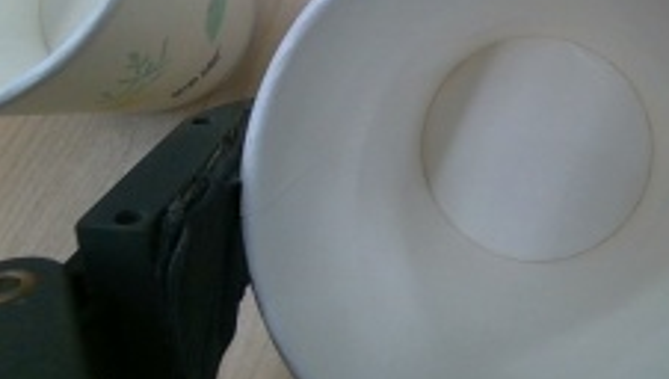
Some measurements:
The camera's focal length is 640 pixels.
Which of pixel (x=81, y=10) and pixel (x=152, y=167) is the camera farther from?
Pixel (x=81, y=10)
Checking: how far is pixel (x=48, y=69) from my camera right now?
0.087m
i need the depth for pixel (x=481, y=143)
0.138m
